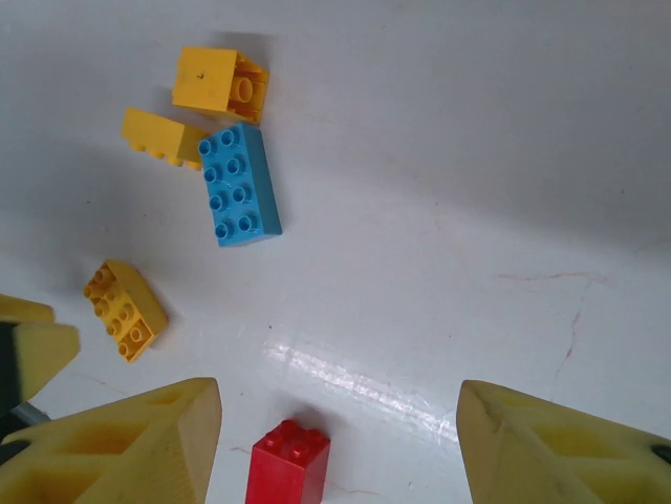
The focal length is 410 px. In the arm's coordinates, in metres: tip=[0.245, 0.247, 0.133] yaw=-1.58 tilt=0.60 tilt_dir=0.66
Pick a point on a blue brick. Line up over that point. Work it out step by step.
Blue brick: at (243, 207)
Going straight down, the gripper lands at: (433, 318)
Error right in the picture ≈ -0.099 m
Error up in the picture ≈ 0.056 m
Picture right, in the arm's axes = (cos(yaw), sin(yaw)) = (cos(-1.58), sin(-1.58)) = (-0.009, -1.000)
Picture up, in the arm's axes = (-sin(yaw), cos(yaw)) = (1.000, -0.009)
Move = error right · picture right + error up · picture up = -0.099 · (-0.009, -1.000) + 0.056 · (1.000, -0.009) = (0.057, 0.098) m
Goal = tip + move = (0.245, 0.247) + (0.057, 0.098) = (0.302, 0.345) m
Length of the move = √(0.057² + 0.098²) = 0.113 m
Already lined up (within 0.02 m)? 0.113 ≥ 0.02, so no
